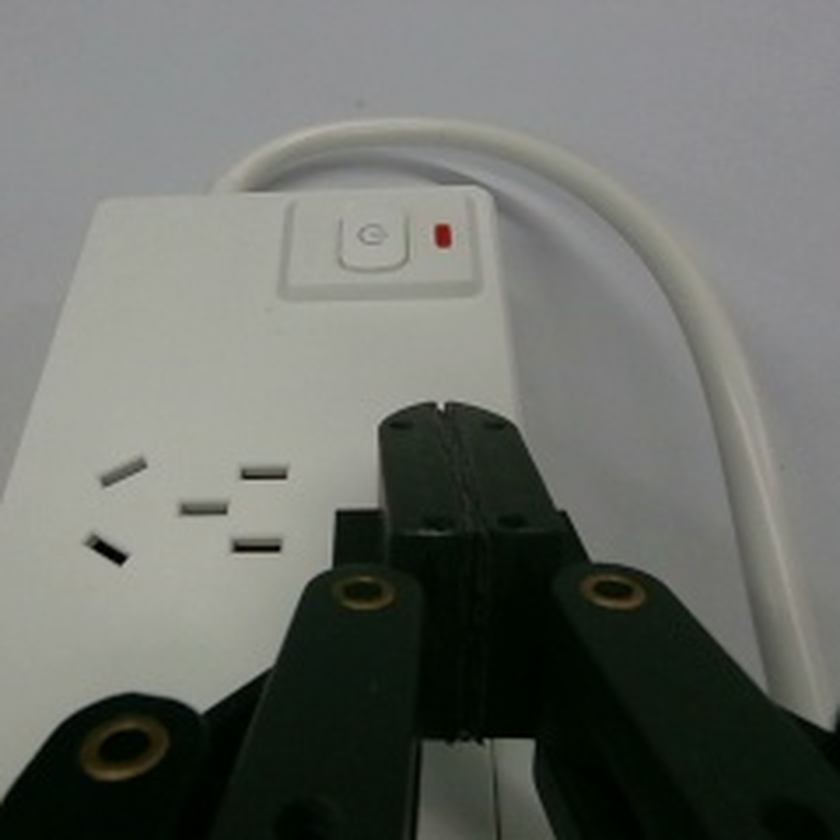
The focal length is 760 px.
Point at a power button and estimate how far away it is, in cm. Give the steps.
Pixel: (372, 225)
Edges: (341, 238), (407, 238)
Size in pixels = 407 - 341 = 66 px
Real size ≈ 1.3 cm
Distance = focal length * real size / size in pixels = 760 * 1.3 / 66 = 15.0 cm
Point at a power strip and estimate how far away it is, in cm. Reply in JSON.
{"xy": [274, 316], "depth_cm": 14.0}
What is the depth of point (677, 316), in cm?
16.5
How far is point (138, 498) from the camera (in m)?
0.120
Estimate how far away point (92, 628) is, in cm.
10.9
